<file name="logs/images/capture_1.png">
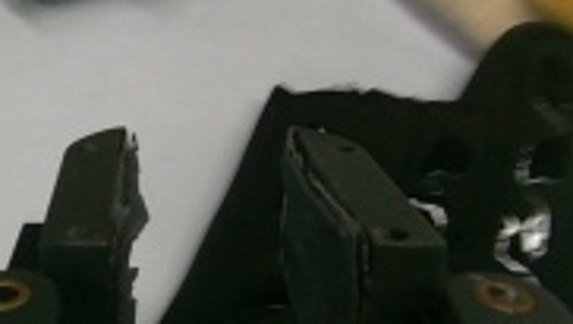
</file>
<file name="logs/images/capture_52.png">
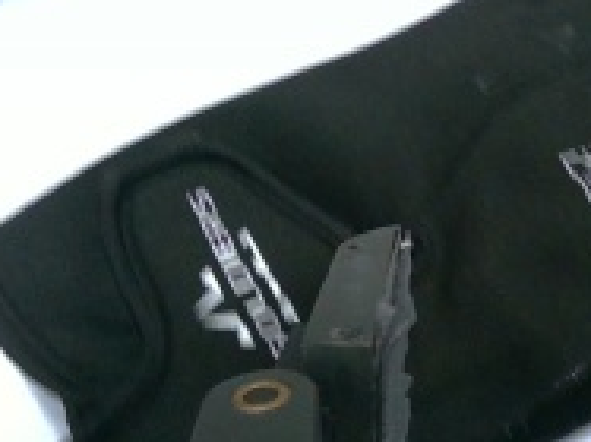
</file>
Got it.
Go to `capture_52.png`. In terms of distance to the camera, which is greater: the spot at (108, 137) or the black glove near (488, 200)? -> the spot at (108, 137)
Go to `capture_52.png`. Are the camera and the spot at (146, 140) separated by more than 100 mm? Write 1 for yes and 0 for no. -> 1
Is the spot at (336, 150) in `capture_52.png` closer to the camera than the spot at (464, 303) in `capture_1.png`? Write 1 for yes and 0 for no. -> 0
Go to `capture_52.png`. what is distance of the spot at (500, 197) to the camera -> 165 mm
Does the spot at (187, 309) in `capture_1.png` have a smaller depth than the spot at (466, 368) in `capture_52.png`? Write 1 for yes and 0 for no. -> 0
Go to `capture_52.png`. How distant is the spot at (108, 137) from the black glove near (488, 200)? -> 110 mm
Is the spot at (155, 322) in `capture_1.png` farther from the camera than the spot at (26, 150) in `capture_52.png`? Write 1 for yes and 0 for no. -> 0
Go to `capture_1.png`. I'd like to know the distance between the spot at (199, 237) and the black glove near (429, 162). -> 68 mm
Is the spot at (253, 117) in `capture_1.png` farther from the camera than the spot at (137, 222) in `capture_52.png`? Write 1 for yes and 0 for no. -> 1
